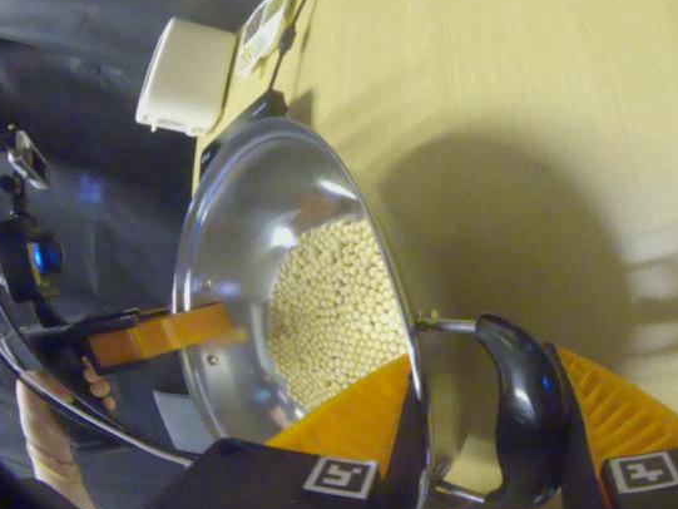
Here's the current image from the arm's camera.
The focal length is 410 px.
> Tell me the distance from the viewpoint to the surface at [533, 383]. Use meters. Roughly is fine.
0.10 meters.
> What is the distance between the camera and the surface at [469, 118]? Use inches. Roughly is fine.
10 inches.
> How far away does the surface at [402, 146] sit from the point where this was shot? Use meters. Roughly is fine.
0.32 meters.
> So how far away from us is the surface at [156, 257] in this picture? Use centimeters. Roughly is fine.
105 centimeters.
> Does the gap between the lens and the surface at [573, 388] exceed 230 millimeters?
No.
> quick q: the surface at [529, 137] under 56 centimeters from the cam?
Yes.
